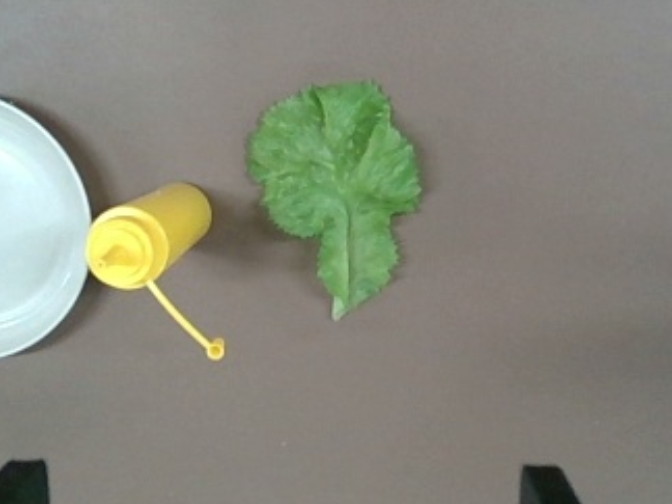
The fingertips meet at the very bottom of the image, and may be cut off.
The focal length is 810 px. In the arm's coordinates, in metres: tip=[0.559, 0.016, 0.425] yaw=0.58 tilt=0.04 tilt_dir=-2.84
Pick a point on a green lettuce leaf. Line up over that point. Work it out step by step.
Green lettuce leaf: pixel (334, 185)
Spot straight below the gripper: (349, 216)
Error right in the image ≈ -0.010 m
Error up in the image ≈ 0.022 m
Image right, in the arm's axes = (cos(yaw), sin(yaw)) = (cos(0.58), sin(0.58)) = (0.836, 0.548)
Image up, in the arm's axes = (-sin(yaw), cos(yaw)) = (-0.548, 0.836)
Move = error right * image right + error up * image up = -0.010 * (0.836, 0.548) + 0.022 * (-0.548, 0.836) = (-0.020, 0.013) m
New position = tip + move = (0.559, 0.016) + (-0.020, 0.013) = (0.539, 0.029) m
Distance to move = sqrt((-0.020)^2 + 0.013^2) = 0.024 m
Lined up before the move (within 0.02 m)? 0.024 >= 0.02, so no
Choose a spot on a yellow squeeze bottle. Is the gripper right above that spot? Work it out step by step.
Yellow squeeze bottle: pixel (146, 239)
Spot straight below the gripper: (349, 216)
Error right in the image ≈ -0.109 m
Error up in the image ≈ 0.006 m, after correcting for the viewing angle (in raw pixels, the point is below the landing spot)
Image right, in the arm's axes = (cos(yaw), sin(yaw)) = (cos(0.58), sin(0.58)) = (0.836, 0.548)
Image up, in the arm's axes = (-sin(yaw), cos(yaw)) = (-0.548, 0.836)
Move = error right * image right + error up * image up = -0.109 * (0.836, 0.548) + 0.006 * (-0.548, 0.836) = (-0.094, -0.055) m
New position = tip + move = (0.559, 0.016) + (-0.094, -0.055) = (0.465, -0.039) m
Distance to move = sqrt((-0.094)^2 + (-0.055)^2) = 0.109 m
Lined up (within 0.02 m)? 0.109 >= 0.02, so no
